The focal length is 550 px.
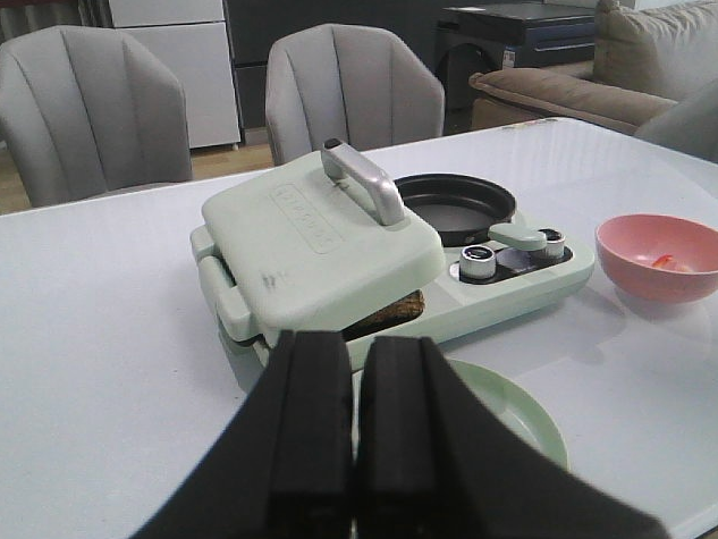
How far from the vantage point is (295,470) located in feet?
0.251

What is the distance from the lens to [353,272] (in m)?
0.442

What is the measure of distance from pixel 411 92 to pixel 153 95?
2.481 ft

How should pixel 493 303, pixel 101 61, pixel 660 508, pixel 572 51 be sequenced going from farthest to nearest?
pixel 572 51 > pixel 101 61 > pixel 493 303 > pixel 660 508

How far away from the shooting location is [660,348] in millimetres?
524

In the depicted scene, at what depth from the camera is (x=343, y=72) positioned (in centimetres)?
146.7

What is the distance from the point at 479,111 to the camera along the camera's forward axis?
1986mm

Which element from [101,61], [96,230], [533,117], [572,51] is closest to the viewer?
[96,230]

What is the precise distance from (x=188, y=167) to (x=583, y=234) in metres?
1.317

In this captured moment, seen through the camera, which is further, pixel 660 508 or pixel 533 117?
pixel 533 117

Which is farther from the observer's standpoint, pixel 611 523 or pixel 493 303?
pixel 493 303

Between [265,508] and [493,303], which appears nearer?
[265,508]

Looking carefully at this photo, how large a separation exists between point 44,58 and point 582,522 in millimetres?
1800

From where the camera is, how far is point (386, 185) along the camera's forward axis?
46.9 cm

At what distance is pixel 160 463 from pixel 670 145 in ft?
3.348

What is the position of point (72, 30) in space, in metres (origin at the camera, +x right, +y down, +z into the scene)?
(-0.817, -0.681, 1.569)

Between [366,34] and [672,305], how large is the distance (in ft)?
3.720

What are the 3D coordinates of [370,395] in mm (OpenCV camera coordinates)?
(2, 22, 99)

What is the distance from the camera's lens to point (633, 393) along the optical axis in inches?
18.76

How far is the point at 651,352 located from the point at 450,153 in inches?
22.77

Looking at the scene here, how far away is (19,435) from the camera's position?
18.01 inches

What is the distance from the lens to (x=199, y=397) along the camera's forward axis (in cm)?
48.5

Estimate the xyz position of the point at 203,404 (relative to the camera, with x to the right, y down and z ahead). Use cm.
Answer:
(-13.1, 11.4, 47.9)
